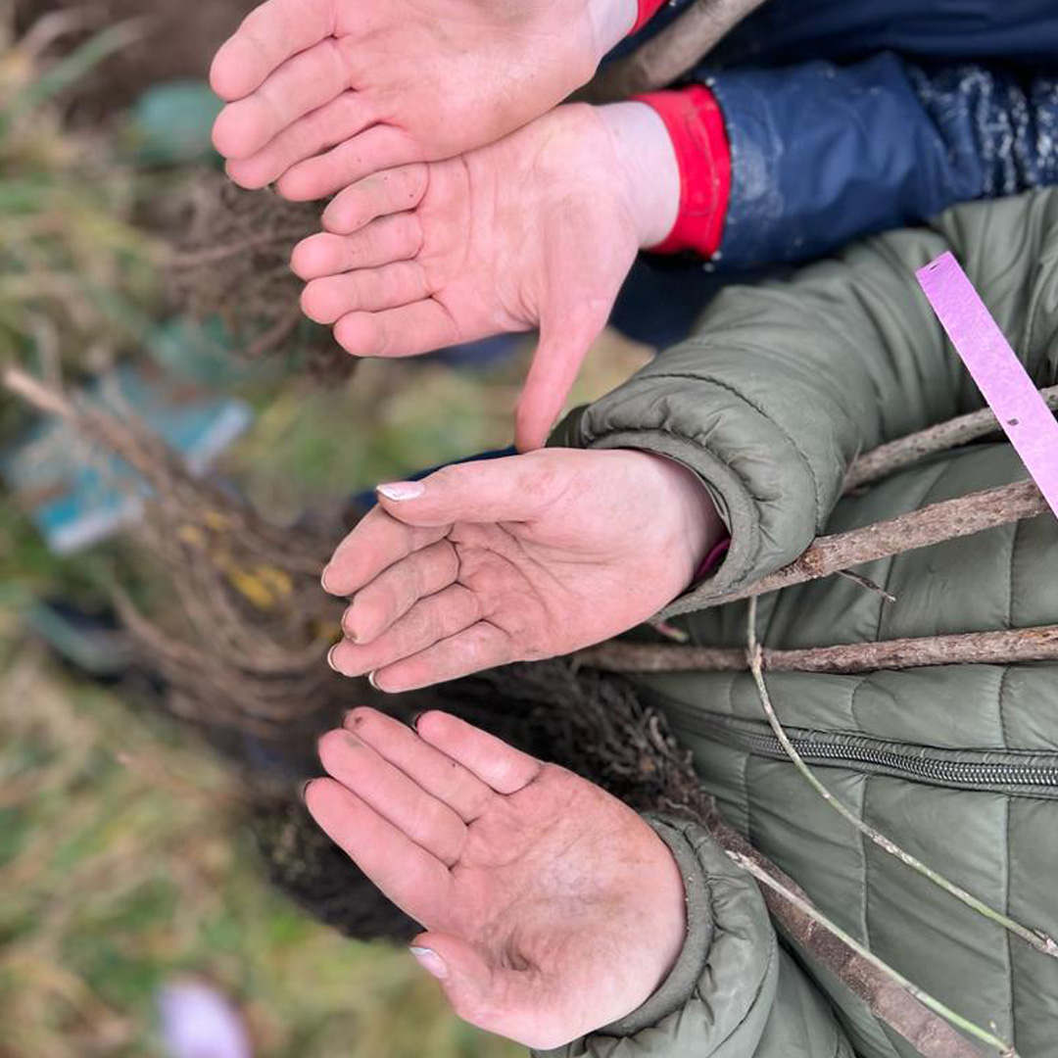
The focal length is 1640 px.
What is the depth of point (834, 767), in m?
0.708
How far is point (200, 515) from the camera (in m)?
0.940
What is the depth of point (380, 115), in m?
0.763
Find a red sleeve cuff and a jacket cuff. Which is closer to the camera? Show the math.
Red sleeve cuff: at (696, 168), depth ≈ 81.4 cm
Jacket cuff: at (692, 943), depth ≈ 69.2 cm
Compare the depths: 69.2 < 81.4
Closer to the camera: jacket cuff
